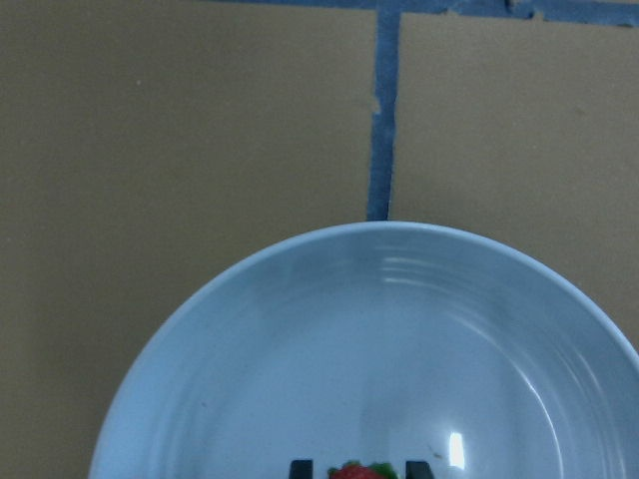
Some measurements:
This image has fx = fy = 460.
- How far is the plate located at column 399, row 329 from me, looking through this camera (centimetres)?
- The depth is 17.5 centimetres.
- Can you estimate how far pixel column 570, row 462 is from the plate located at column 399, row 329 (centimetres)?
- They're about 8.0 centimetres apart.
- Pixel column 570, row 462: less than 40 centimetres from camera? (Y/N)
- Y
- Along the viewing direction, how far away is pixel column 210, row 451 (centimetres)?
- It's roughly 17.0 centimetres from the lens.
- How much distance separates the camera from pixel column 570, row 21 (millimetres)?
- Its depth is about 185 millimetres.
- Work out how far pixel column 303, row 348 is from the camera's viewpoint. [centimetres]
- Estimated at 17.4 centimetres.
